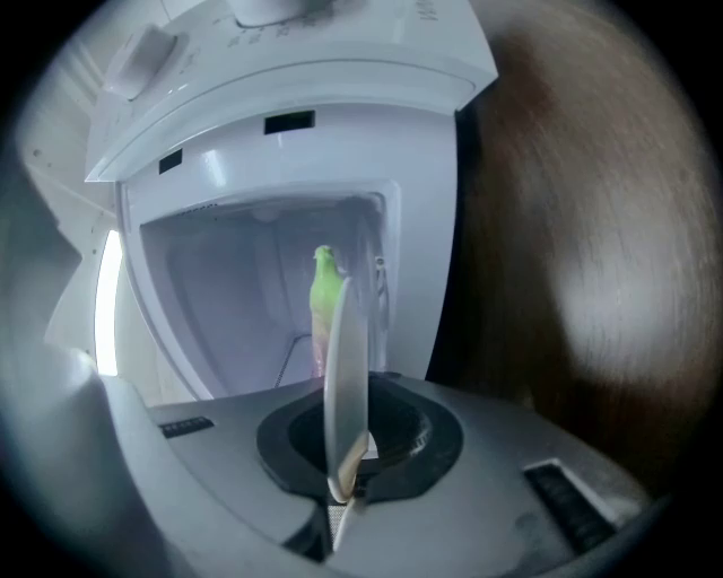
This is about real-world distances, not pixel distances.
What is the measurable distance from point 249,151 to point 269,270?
0.265 metres

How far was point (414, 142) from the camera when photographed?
6.4 cm

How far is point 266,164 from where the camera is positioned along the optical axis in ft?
0.209

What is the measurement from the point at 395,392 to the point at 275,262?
12.26 inches

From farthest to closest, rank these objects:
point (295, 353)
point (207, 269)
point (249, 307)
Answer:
point (295, 353), point (249, 307), point (207, 269)

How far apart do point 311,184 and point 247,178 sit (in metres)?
0.032

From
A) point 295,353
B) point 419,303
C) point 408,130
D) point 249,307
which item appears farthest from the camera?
point 295,353

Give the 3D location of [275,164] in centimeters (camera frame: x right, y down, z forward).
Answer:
(-4.1, -5.7, 6.5)

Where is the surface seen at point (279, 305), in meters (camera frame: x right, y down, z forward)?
(-0.173, 0.040, 0.331)

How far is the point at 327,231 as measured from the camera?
12.41 inches

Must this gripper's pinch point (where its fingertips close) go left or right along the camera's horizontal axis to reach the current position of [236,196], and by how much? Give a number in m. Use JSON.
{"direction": "left", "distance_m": 0.065}

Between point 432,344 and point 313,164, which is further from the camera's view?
point 432,344

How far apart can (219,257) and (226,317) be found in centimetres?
7.0

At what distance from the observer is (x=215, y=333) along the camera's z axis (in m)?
0.144

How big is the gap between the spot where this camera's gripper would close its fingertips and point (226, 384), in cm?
16.3

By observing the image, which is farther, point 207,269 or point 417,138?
point 207,269

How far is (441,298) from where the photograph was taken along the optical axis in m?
0.096

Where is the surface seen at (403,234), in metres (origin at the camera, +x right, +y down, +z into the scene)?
(0.020, -0.026, 0.082)

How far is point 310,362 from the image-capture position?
337 millimetres

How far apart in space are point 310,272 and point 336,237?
91mm

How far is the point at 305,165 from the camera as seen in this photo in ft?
0.218

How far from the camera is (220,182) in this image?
0.064 m

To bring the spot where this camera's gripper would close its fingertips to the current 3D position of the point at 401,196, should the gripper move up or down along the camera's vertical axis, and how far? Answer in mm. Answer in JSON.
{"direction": "up", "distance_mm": 96}

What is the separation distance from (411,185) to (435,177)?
0.043 feet

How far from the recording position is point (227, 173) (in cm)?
6.3

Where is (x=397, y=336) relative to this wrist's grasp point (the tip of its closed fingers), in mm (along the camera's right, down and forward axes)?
(29, -20, -1)

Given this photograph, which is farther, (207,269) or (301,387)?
(207,269)
